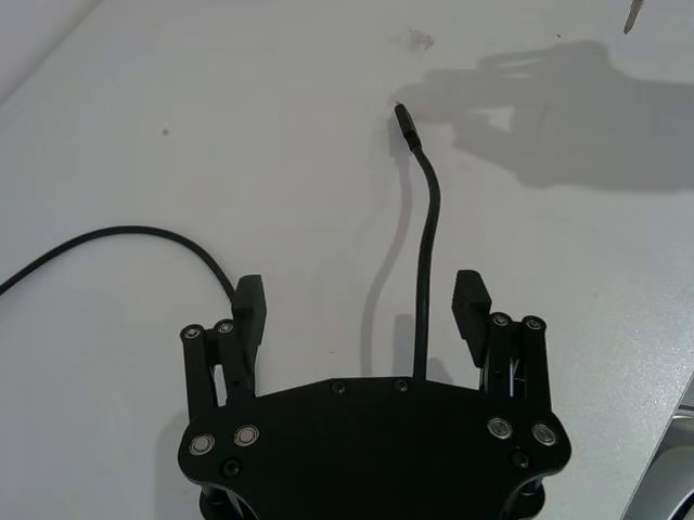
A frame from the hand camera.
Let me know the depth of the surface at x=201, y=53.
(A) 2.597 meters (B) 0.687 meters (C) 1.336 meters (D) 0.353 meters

D

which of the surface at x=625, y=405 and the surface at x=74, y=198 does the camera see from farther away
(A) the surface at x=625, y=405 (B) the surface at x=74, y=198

B

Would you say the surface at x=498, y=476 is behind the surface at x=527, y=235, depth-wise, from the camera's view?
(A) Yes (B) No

B

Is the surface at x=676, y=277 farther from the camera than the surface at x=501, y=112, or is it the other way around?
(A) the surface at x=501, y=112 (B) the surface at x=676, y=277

A

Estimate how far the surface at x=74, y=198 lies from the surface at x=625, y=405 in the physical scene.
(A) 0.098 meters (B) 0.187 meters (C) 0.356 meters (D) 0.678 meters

C

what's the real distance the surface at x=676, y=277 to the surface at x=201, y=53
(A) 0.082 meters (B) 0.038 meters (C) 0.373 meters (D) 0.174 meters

C

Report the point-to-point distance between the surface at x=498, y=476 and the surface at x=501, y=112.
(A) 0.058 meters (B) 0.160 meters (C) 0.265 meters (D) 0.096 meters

C

